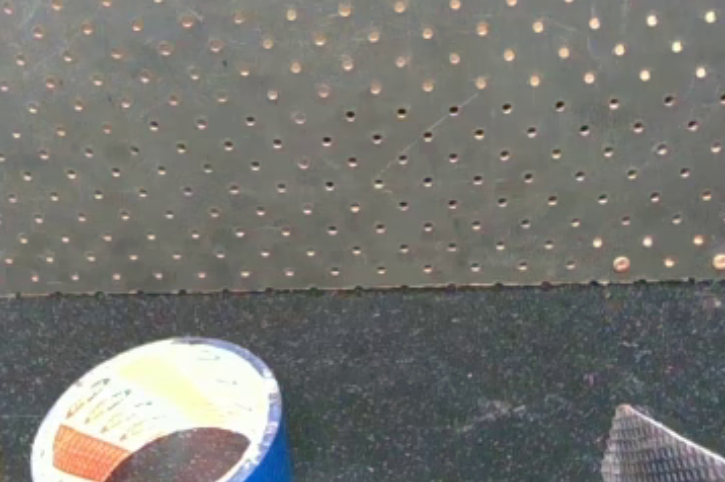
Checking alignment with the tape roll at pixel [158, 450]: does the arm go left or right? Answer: left
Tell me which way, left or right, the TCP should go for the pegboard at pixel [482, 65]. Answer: right
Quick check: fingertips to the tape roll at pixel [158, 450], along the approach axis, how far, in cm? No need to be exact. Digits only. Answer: 13
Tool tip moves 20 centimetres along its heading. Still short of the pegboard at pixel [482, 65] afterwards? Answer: Yes
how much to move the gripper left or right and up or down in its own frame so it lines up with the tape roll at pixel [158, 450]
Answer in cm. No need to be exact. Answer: 7 to the left, then 15 down
